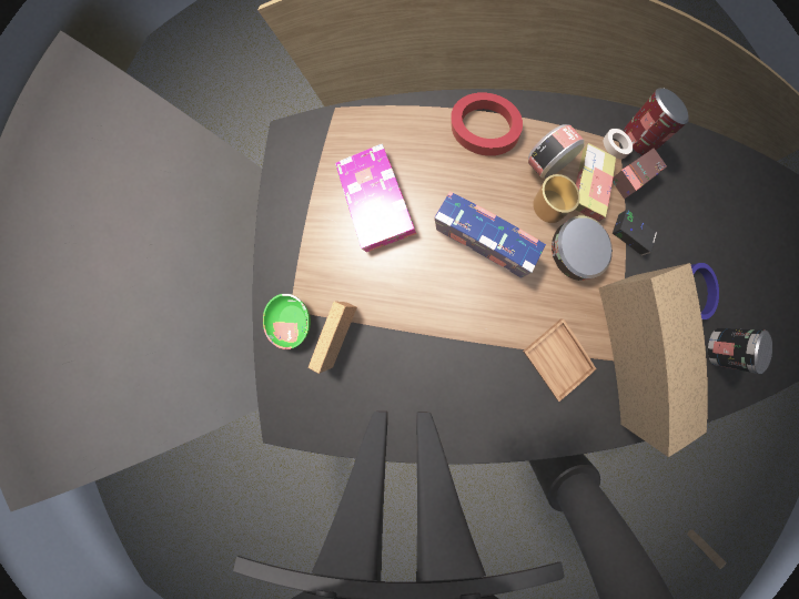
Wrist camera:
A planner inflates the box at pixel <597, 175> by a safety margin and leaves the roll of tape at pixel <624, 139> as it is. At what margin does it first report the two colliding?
~19 mm.
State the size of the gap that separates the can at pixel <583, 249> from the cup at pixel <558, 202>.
~6 mm.
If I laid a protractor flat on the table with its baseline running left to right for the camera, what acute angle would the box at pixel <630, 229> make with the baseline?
~30°.
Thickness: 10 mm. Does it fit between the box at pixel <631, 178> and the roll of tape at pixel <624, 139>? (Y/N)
Y.
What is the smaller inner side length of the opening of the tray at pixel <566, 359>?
~63 mm.
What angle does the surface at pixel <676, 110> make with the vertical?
~89°.
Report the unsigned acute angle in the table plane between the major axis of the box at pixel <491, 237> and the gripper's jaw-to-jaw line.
~30°.
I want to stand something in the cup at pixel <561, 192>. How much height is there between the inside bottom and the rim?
~45 mm.
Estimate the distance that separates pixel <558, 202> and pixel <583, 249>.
~80 mm.
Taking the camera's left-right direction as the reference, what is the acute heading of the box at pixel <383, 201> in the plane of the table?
~72°.
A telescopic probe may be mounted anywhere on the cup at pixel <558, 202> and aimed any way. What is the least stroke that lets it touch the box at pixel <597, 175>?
~8 mm.
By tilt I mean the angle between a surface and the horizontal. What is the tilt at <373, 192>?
~0°.
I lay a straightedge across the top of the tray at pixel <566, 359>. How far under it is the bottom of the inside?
~8 mm.
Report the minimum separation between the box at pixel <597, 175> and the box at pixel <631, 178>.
~6 mm.
